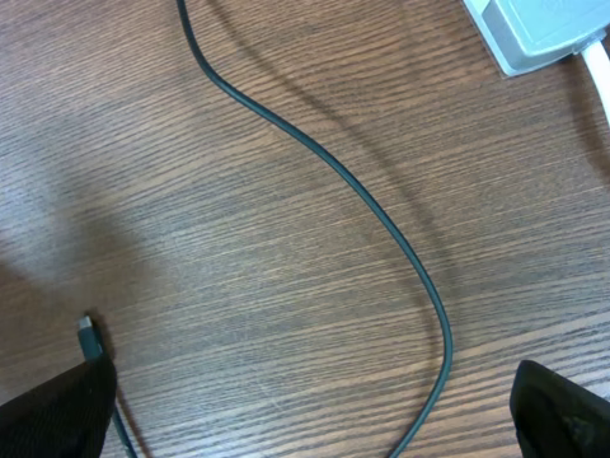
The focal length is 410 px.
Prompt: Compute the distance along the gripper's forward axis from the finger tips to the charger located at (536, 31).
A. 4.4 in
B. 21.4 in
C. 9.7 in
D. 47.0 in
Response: A.

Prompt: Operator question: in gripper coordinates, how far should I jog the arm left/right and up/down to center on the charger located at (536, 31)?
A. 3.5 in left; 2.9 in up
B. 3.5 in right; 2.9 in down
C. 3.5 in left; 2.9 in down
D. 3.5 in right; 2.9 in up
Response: D.

